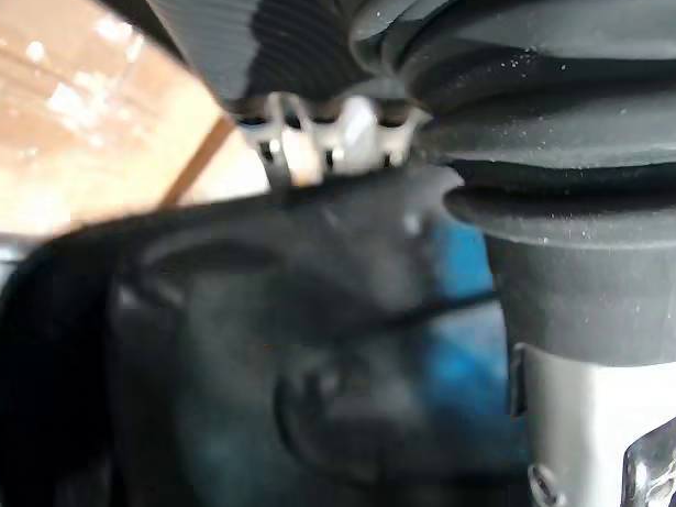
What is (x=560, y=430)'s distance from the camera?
0.06 metres

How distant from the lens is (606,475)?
0.191 ft

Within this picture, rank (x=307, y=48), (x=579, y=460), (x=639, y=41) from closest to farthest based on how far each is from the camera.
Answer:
(x=639, y=41) → (x=579, y=460) → (x=307, y=48)

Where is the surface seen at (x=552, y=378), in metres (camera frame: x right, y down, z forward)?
(0.041, 0.024, 0.061)

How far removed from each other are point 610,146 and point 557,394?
0.146 ft

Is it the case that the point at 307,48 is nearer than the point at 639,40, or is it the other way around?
the point at 639,40

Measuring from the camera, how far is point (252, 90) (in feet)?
0.34

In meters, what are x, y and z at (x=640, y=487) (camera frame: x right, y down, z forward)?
(0.054, 0.042, 0.057)

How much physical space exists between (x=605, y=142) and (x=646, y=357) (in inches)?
1.44

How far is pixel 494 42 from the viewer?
1.93 inches

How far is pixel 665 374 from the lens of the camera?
0.05 meters

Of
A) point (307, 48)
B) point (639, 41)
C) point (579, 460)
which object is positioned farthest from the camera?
point (307, 48)

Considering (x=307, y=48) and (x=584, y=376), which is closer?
(x=584, y=376)

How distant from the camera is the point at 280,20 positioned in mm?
74

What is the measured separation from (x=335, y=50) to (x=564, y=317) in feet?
0.25

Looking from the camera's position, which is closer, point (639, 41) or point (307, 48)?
point (639, 41)

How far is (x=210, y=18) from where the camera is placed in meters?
0.07

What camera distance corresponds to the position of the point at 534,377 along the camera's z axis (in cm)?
6.5

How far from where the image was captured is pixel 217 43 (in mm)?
80

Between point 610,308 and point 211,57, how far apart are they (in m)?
0.10

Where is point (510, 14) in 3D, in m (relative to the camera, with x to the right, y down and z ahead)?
(0.023, -0.031, 0.045)

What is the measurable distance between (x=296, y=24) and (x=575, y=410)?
96 millimetres

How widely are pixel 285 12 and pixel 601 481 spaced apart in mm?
111
